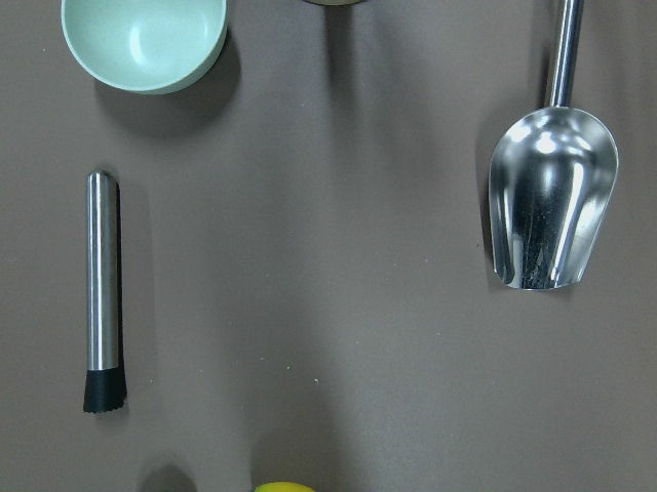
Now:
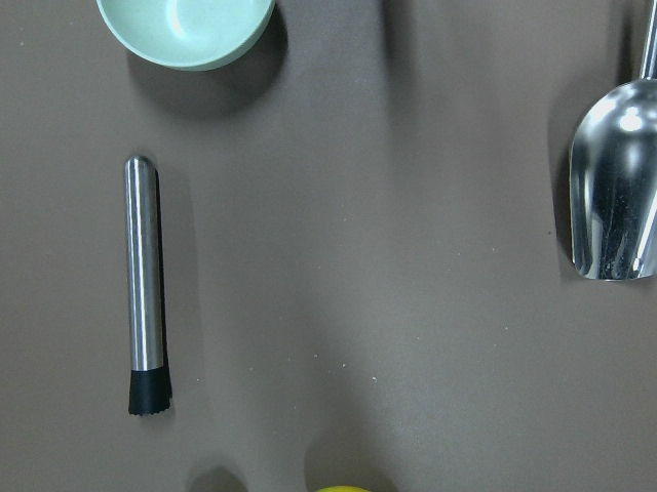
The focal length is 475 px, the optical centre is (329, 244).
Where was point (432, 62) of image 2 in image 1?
[371, 89]
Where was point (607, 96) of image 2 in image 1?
[521, 122]
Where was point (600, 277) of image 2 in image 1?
[522, 286]
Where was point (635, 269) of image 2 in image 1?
[553, 278]
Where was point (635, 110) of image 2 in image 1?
[549, 134]
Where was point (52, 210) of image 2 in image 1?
[20, 220]
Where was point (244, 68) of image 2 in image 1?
[201, 92]
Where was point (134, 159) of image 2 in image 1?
[96, 173]
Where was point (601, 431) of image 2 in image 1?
[526, 431]
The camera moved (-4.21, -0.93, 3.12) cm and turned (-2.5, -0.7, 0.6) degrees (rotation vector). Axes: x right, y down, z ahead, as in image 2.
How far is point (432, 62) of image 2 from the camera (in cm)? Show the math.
Match in image 1: (371, 89)
Lens distortion: small
With the camera's turn undone = (371, 89) rotated by (2.5, 0.7, -0.6) degrees = (376, 65)
Disparity in x = 376 − 432 = -56 px
Pixels from centre = 376 − 329 = 47 px
Depth = (focal length × move right − pixels from centre × move ahead) ÷ disparity = (475 × (-4.21) − 47 × 3.12) ÷ (-56) = (-1999.75 − 146.64) ÷ (-56) = -2146.39 ÷ (-56) = 38.3 cm
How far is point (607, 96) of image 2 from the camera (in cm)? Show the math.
Match in image 1: (521, 122)
Lens distortion: small
With the camera's turn undone = (521, 122) rotated by (2.5, 0.7, -0.6) degrees = (529, 97)
Disparity in x = 529 − 607 = -78 px
Pixels from centre = 529 − 329 = 200 px
Depth = (focal length × move right − pixels from centre × move ahead) ÷ disparity = (475 × (-4.21) − 200 × 3.12) ÷ (-78) = (-1999.75 − 624) ÷ (-78) = -2623.75 ÷ (-78) = 33.6 cm
